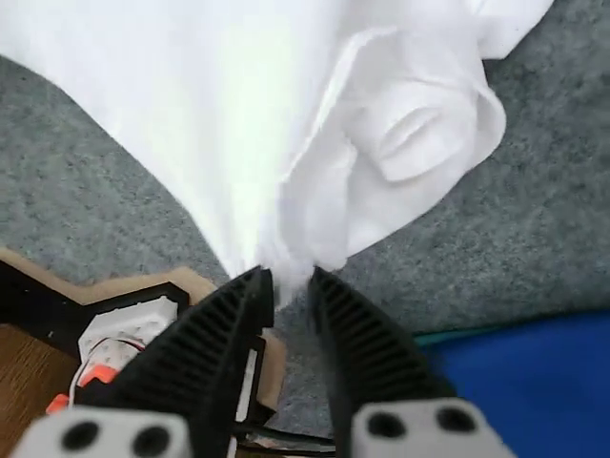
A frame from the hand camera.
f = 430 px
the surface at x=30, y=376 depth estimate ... 26.7 cm
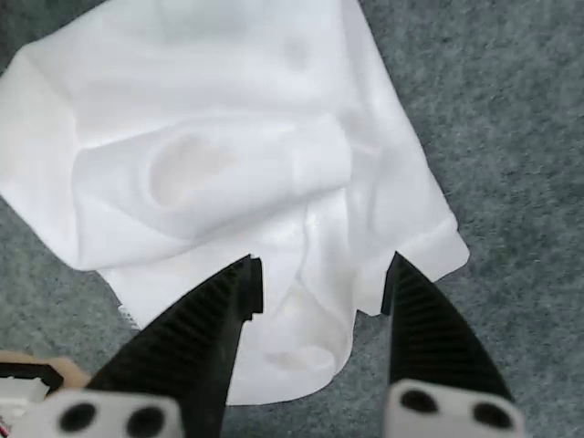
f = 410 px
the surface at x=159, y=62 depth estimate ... 15.8 cm
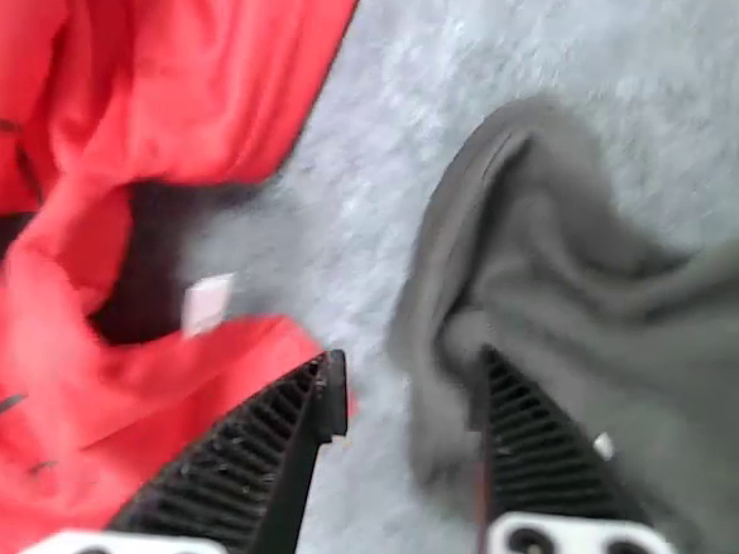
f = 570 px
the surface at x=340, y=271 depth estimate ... 18.8 cm
